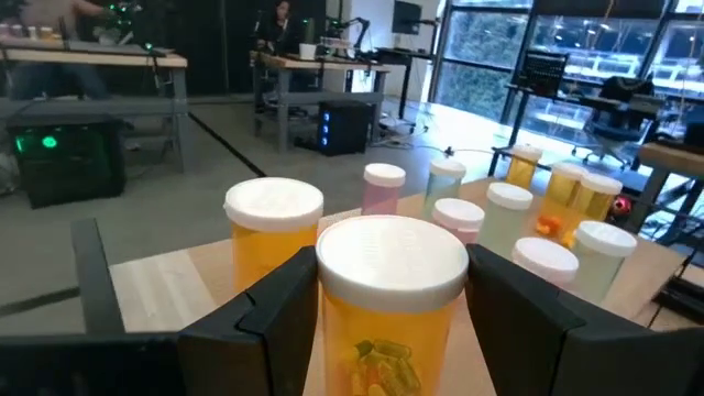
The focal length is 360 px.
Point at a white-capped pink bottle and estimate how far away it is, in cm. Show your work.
Position in the image: (385, 176)
Edge pixels: (364, 188), (399, 190)
Size in the image = sqrt((399 - 364)^2 + (190 - 188)^2) = 35 px
Actual size ≈ 2.2 cm
Depth = focal length * actual size / size in the image = 360 * 2.2 / 35 = 22.6 cm
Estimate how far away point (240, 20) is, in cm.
374.4
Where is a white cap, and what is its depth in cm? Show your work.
Position in the image: (392, 257)
Edge pixels: (320, 264), (468, 264)
Size in the image = 468 - 320 = 148 px
Actual size ≈ 3.9 cm
Depth = focal length * actual size / size in the image = 360 * 3.9 / 148 = 9.5 cm
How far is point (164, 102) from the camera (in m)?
2.389
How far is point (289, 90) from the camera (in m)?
3.145
